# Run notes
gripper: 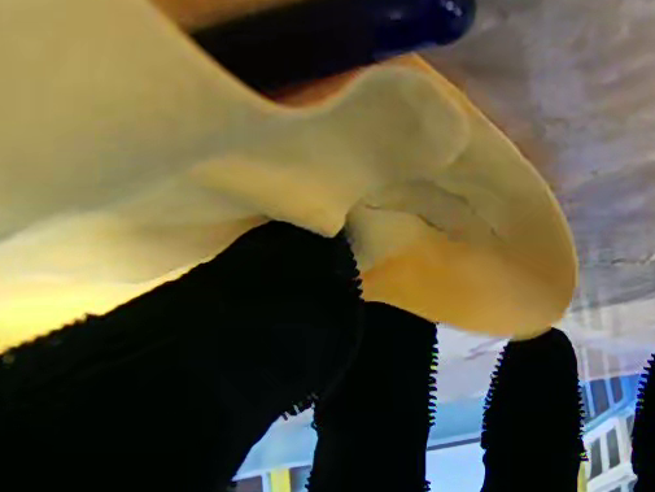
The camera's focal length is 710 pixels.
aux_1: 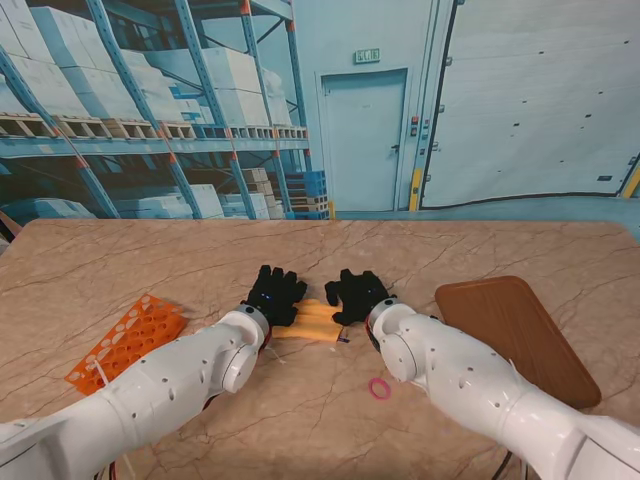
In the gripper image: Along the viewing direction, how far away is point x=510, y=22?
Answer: 65 mm
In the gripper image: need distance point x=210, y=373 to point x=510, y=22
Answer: 43 mm
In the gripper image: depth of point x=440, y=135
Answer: 76 mm
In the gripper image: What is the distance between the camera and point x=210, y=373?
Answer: 69 mm
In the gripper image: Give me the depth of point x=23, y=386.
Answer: 62 mm
